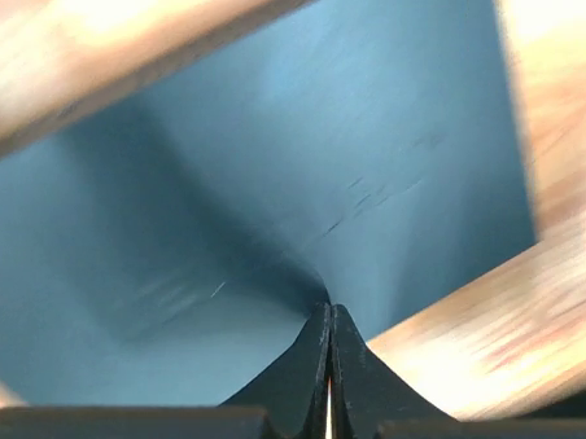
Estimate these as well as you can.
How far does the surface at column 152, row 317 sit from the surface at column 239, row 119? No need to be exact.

About 6 cm

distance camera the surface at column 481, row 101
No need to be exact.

About 13 cm

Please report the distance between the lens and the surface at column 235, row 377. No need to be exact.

About 15 cm

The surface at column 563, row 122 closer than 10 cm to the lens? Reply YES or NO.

NO

